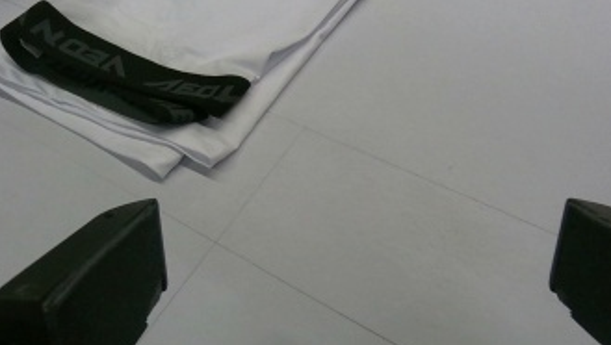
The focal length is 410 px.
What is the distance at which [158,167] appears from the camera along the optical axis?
9.38 inches

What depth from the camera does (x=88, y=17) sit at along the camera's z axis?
304mm

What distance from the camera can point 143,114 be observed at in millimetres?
252

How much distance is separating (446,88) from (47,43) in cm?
26.6

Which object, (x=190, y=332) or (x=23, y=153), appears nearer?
(x=190, y=332)

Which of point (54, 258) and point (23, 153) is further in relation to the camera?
point (23, 153)

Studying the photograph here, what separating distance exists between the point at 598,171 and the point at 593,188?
14 mm

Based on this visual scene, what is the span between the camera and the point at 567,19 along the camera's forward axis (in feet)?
1.003

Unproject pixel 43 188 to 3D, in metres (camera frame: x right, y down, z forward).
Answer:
(-0.155, 0.010, 0.243)

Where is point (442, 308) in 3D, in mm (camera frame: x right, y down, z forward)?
(67, 66, 190)

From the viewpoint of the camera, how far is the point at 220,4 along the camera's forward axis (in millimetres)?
327

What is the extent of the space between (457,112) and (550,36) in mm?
110

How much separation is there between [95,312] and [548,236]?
217 mm

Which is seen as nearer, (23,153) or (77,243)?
(77,243)

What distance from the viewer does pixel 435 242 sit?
0.210 m

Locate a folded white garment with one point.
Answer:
[195,23]

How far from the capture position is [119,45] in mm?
295

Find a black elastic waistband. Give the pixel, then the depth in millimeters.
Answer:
(125, 73), 273 millimeters

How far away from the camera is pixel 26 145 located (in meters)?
0.263
